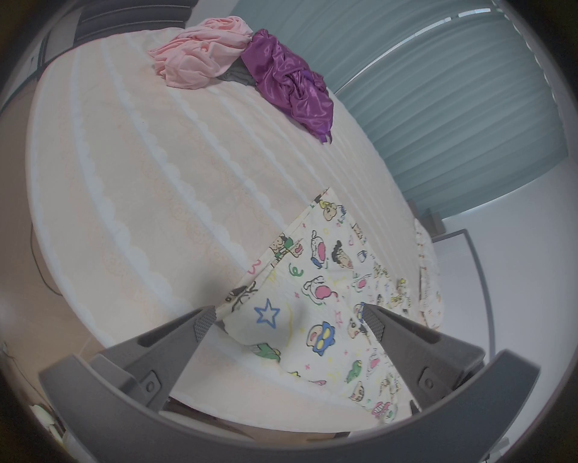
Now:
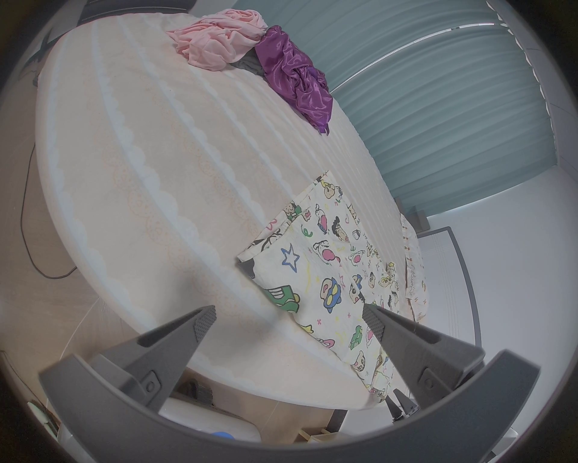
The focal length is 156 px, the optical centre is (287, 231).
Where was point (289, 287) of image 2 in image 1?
[266, 344]
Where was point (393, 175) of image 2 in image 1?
[405, 176]
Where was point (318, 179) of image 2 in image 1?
[316, 199]
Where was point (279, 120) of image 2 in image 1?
[271, 135]
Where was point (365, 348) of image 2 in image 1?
[364, 378]
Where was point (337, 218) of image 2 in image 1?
[338, 242]
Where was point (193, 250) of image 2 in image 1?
[167, 306]
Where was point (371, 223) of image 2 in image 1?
[381, 237]
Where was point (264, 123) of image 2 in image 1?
[252, 142]
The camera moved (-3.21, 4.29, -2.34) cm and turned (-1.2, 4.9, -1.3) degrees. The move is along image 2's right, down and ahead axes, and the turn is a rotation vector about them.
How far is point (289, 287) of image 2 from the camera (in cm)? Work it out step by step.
Match in image 1: (266, 344)
Lens distortion: too large to triangulate
Depth ≈ 14.0 cm
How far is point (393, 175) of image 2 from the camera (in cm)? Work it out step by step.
Match in image 1: (405, 176)
Lens distortion: too large to triangulate
Depth ≈ 135.4 cm
